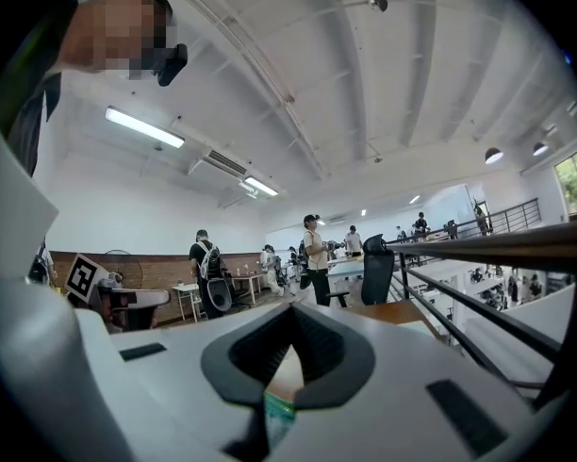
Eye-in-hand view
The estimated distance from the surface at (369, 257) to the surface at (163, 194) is 3.85 metres.
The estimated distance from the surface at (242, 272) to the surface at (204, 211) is 2.06 metres.
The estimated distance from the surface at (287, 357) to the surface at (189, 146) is 3.15 metres.
